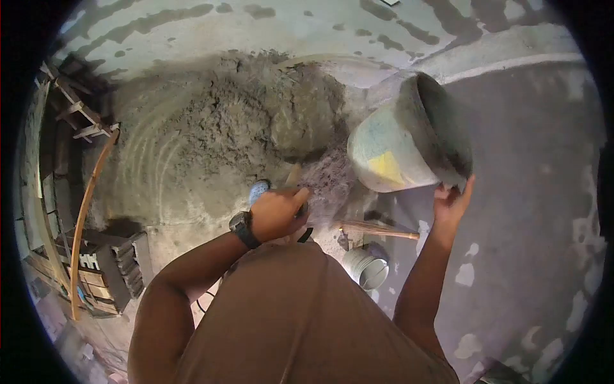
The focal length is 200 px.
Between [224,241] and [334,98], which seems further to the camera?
[334,98]

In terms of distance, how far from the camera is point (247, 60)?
99.5 centimetres

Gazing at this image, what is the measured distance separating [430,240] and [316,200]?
1.123 m

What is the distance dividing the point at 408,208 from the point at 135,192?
6.623 ft

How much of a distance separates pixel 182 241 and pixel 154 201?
358mm

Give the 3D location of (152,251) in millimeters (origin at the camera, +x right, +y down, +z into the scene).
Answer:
(-1209, 441, 1053)

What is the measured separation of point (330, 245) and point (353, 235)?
8.76 inches

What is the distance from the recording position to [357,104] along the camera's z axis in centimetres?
147.4

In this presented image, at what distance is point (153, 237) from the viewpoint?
104.8 centimetres

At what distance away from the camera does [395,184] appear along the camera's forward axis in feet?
1.751

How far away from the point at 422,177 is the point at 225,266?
49.9cm

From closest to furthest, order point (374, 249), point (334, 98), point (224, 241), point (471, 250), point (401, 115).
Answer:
point (224, 241), point (401, 115), point (471, 250), point (334, 98), point (374, 249)

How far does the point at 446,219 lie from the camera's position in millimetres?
383

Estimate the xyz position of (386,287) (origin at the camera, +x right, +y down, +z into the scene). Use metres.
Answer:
(0.651, 0.843, 1.524)

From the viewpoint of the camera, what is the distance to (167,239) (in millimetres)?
1108

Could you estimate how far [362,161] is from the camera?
562 millimetres

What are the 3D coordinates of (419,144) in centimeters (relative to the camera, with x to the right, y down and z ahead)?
(22.3, -10.0, 36.2)

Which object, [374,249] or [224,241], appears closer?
[224,241]

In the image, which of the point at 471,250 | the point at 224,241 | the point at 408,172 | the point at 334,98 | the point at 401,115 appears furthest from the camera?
the point at 334,98

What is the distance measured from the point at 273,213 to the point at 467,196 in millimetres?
453

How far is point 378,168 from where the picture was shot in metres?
0.529

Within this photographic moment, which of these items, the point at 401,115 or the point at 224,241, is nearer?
the point at 224,241

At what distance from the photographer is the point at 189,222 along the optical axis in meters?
1.170
